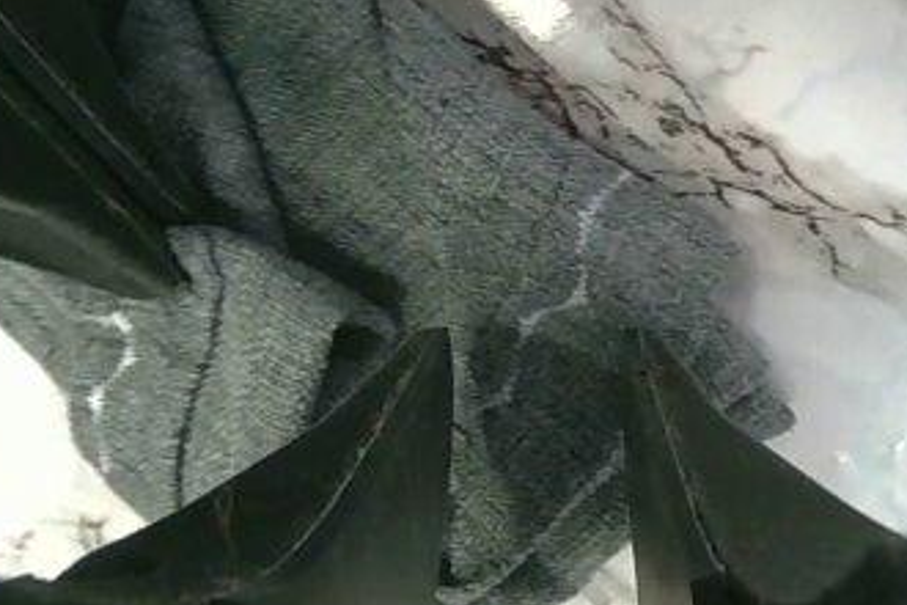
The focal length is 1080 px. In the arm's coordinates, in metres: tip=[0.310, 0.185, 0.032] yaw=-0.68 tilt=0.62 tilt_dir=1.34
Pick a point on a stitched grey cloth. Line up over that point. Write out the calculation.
Stitched grey cloth: at (394, 193)
Where the gripper would land: (546, 346)
Offset right in the picture ~ -0.022 m
Offset up in the picture ~ 0.021 m
Picture right, in the arm's axes = (cos(yaw), sin(yaw)) = (cos(-0.68), sin(-0.68)) = (0.778, -0.629)
Picture up, in the arm's axes = (-sin(yaw), cos(yaw)) = (0.629, 0.778)
Move = offset right * picture right + offset up * picture up = -0.022 * (0.778, -0.629) + 0.021 * (0.629, 0.778) = (-0.004, 0.030) m
New position = tip + move = (0.310, 0.185) + (-0.004, 0.030) = (0.306, 0.215) m
Distance to move = sqrt((-0.004)**2 + 0.030**2) = 0.030 m
Lined up before moving (within 0.02 m)? 0.030 >= 0.02, so no
